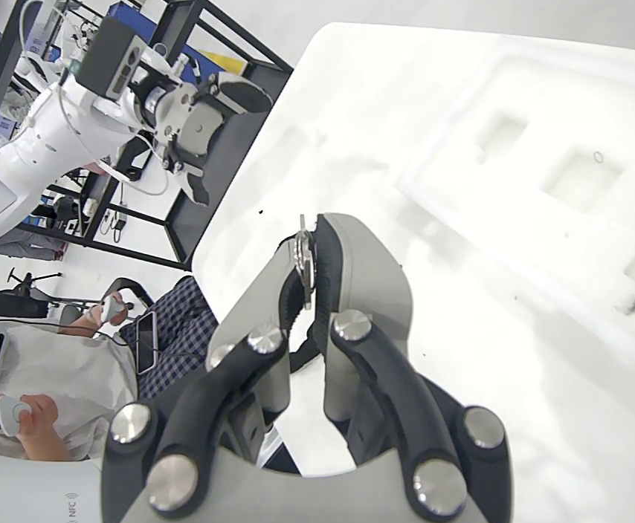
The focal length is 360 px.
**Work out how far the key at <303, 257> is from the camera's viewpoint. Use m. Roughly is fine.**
Around 0.11 m.

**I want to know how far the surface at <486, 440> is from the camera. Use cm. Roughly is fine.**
Around 7 cm.

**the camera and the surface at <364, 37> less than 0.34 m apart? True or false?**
False.

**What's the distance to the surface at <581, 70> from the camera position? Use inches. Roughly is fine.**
Around 12 in.

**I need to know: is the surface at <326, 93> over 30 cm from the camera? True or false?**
True.

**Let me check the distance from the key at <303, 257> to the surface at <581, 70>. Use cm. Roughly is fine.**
Around 38 cm.

